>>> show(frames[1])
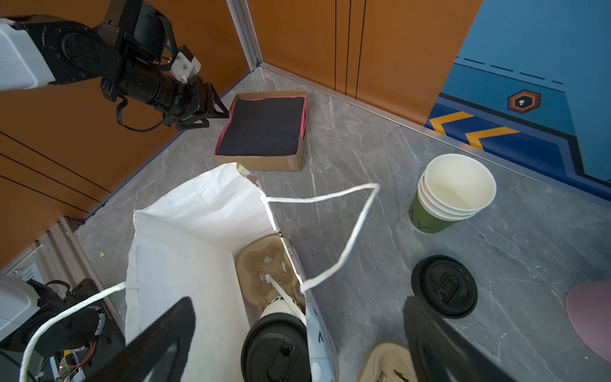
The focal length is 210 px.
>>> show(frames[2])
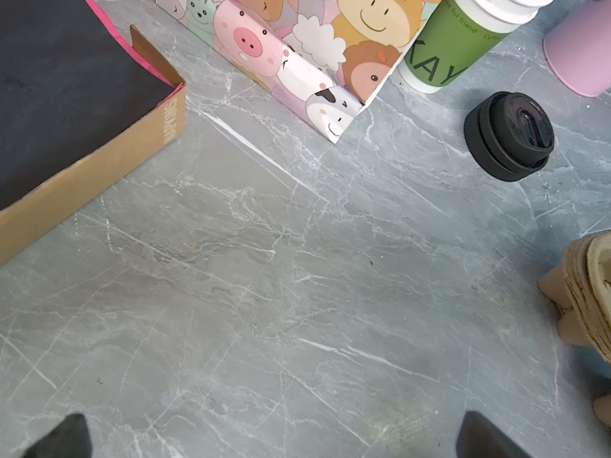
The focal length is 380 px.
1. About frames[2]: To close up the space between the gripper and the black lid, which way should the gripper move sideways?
Right
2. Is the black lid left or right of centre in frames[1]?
Right
